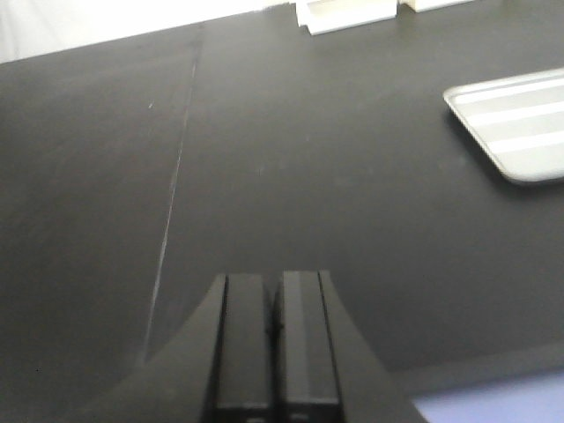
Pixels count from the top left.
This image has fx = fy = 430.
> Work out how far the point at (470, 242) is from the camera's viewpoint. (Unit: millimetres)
281 mm
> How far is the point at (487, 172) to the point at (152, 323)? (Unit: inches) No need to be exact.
10 in
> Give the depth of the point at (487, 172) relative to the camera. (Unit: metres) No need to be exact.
0.33 m
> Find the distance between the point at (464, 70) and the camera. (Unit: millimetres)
464 mm
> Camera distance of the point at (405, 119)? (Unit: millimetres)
410 mm
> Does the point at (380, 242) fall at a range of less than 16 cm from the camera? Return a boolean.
False
